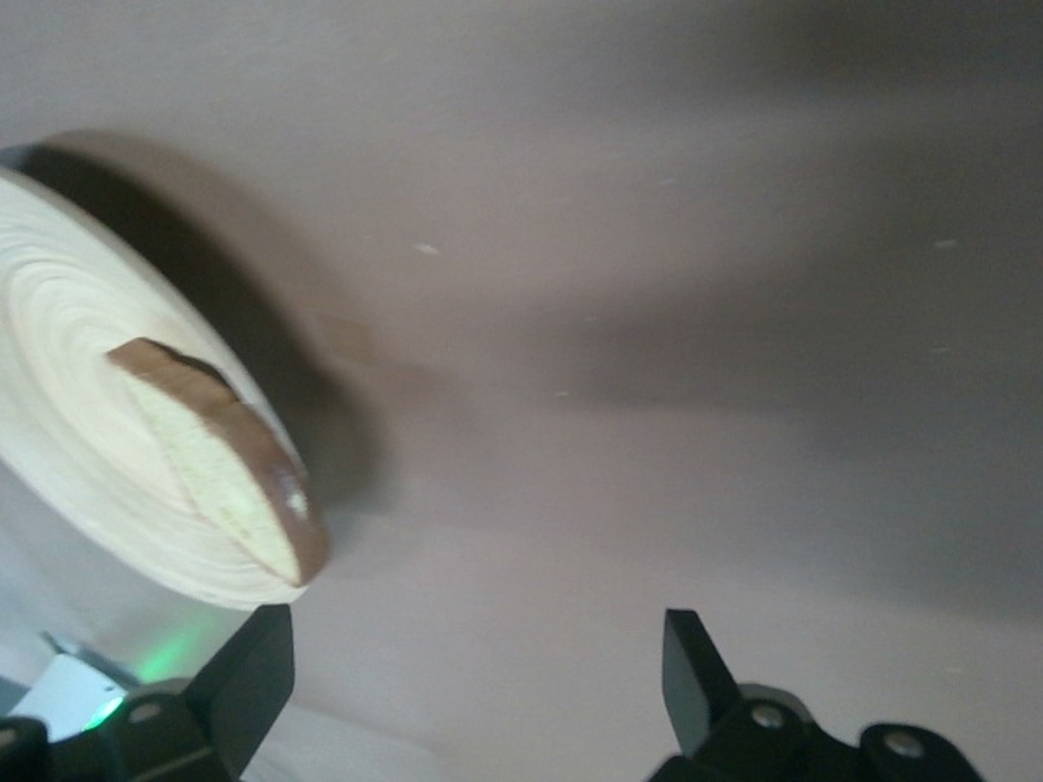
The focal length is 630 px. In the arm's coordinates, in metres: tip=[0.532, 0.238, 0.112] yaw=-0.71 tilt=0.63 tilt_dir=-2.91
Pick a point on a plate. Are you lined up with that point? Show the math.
Plate: pixel (66, 377)
Spot straight below the gripper: (611, 388)
Error right in the picture ≈ -0.339 m
Error up in the picture ≈ -0.072 m
Picture right, in the arm's axes = (cos(yaw), sin(yaw)) = (cos(-0.71), sin(-0.71)) = (0.758, -0.652)
Picture up, in the arm's axes = (-sin(yaw), cos(yaw)) = (0.652, 0.758)
Move = error right × picture right + error up × picture up = -0.339 × (0.758, -0.652) + (-0.072) × (0.652, 0.758) = (-0.304, 0.166) m
Goal = tip + move = (0.532, 0.238) + (-0.304, 0.166) = (0.228, 0.404) m
Distance to move = √((-0.304)² + 0.166²) = 0.346 m
Lined up (within 0.02 m)? 0.346 ≥ 0.02, so no
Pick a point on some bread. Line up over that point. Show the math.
Bread: pixel (222, 463)
Spot straight below the gripper: (611, 388)
Error right in the picture ≈ -0.163 m
Error up in the picture ≈ -0.048 m
Picture right, in the arm's axes = (cos(yaw), sin(yaw)) = (cos(-0.71), sin(-0.71)) = (0.758, -0.652)
Picture up, in the arm's axes = (-sin(yaw), cos(yaw)) = (0.652, 0.758)
Move = error right × picture right + error up × picture up = -0.163 × (0.758, -0.652) + (-0.048) × (0.652, 0.758) = (-0.155, 0.070) m
Goal = tip + move = (0.532, 0.238) + (-0.155, 0.070) = (0.377, 0.308) m
Distance to move = √((-0.155)² + 0.070²) = 0.170 m
Lined up before moving (within 0.02 m)? 0.170 ≥ 0.02, so no
